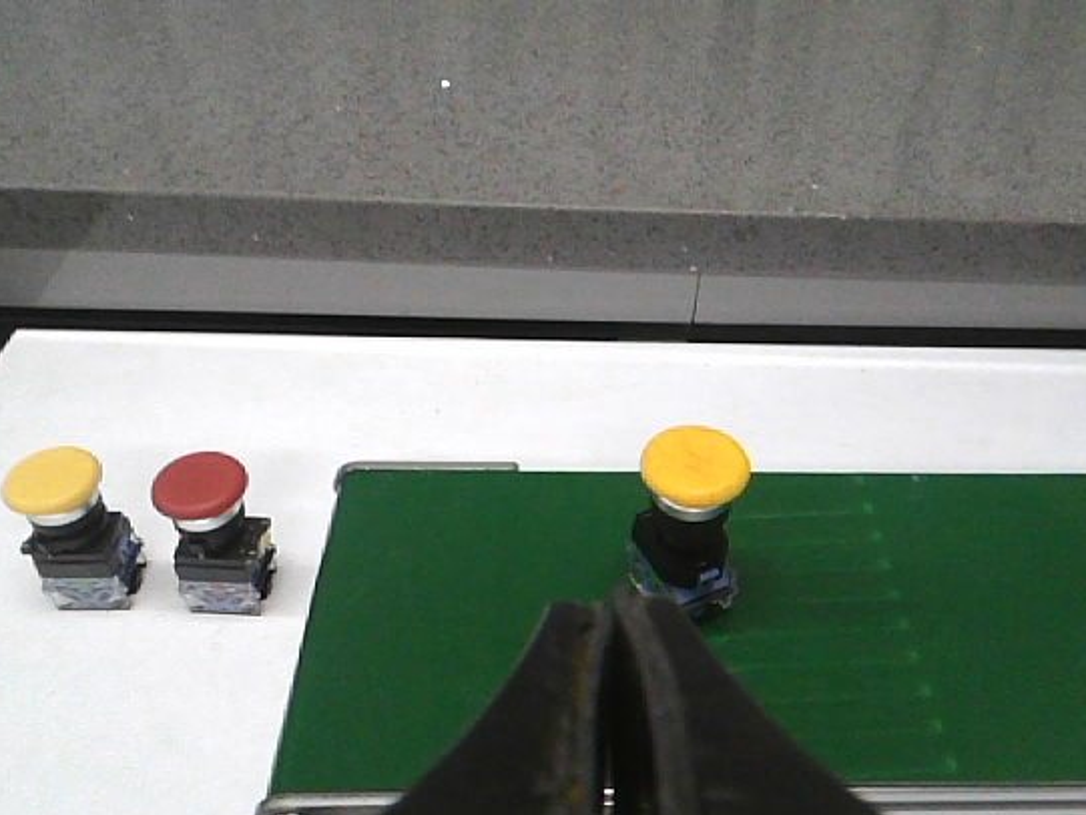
Verify: width of the yellow button at (695,466) > 2 inches?
[A] Yes
[B] No

[B] No

What width must the gripper clear to close on the red button at (205,482)?
[A] 1.5 inches
[B] 1.0 inches

[A] 1.5 inches

Determine whether the red button at (205,482) or the yellow button at (695,466) is closer to the camera.
[A] the yellow button
[B] the red button

[A] the yellow button

How far is the green conveyor belt from where the picture was taken?
[A] 70.2 inches
[B] 15.2 inches
[C] 42.1 inches
[D] 25.3 inches

[B] 15.2 inches

